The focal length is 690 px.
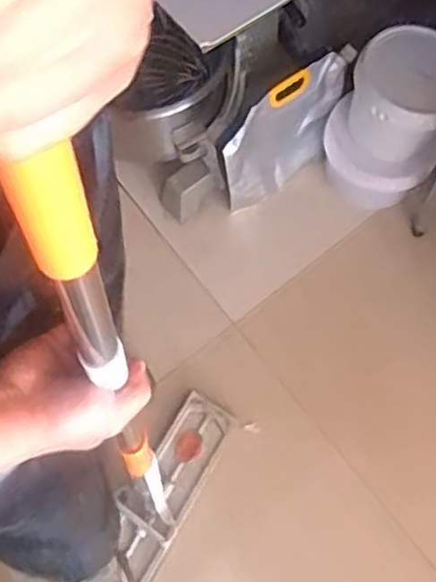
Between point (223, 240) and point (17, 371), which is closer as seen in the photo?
point (17, 371)

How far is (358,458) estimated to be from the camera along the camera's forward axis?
4.520ft

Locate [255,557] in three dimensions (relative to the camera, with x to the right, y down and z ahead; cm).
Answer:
(7.8, 53.0, 149.6)

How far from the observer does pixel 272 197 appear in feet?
4.941

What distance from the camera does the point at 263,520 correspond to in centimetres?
148.6

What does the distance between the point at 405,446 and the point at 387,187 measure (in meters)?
0.510

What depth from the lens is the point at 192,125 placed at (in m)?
1.275

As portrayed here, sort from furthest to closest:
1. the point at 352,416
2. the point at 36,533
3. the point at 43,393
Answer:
1. the point at 352,416
2. the point at 36,533
3. the point at 43,393

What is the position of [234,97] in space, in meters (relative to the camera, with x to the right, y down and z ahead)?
(0.032, -0.372, 1.292)

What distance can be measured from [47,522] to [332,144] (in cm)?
98.6

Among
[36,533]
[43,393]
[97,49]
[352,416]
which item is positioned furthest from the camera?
[352,416]

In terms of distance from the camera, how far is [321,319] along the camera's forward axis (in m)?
1.470

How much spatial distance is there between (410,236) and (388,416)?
0.378m

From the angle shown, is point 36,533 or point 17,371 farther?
point 36,533

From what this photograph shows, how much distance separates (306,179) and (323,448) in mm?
563

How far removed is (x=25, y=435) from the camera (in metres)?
0.465

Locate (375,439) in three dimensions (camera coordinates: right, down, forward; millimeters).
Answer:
(306, 282, 1400)

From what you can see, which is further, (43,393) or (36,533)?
(36,533)

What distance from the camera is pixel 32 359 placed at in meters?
0.506

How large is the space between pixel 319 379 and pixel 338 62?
2.090 ft

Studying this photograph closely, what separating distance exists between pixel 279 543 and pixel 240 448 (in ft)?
0.641

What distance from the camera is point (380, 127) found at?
1367 mm

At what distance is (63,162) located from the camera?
25.3 cm
